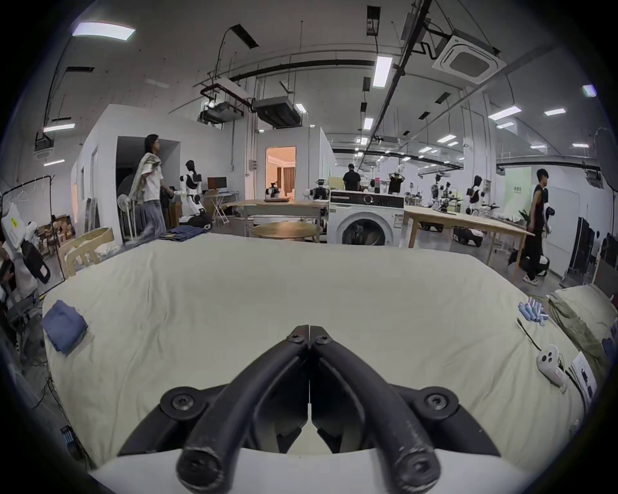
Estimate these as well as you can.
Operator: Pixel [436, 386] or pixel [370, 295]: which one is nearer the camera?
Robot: pixel [436, 386]
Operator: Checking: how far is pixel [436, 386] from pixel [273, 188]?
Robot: about 3.68m
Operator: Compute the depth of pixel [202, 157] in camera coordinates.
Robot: about 4.48m
